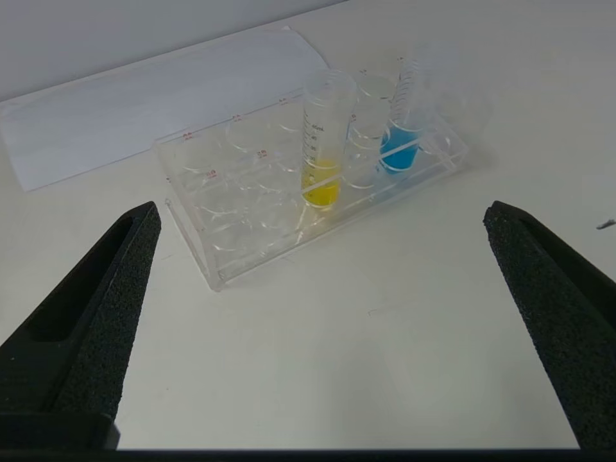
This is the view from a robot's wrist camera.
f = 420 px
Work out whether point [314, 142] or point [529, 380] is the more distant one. point [529, 380]
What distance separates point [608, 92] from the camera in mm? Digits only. 460
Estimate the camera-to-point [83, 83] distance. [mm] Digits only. 377
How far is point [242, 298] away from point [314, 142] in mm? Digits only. 122
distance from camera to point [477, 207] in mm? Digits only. 361
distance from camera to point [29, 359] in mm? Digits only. 67
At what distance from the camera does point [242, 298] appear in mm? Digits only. 296
